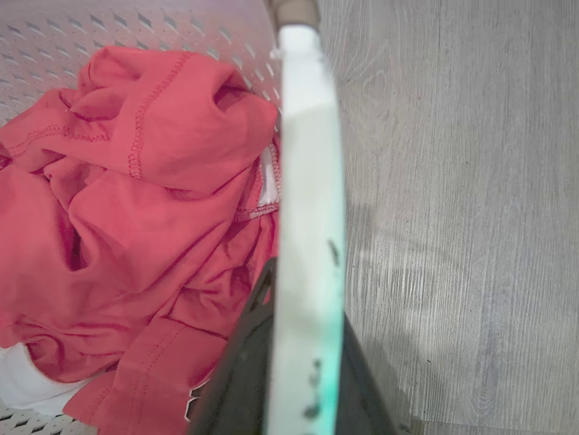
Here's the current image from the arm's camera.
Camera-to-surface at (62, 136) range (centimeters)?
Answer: approx. 14.5 centimetres
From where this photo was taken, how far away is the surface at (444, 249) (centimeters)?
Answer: approx. 34.5 centimetres
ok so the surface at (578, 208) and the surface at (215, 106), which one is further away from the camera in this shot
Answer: the surface at (578, 208)
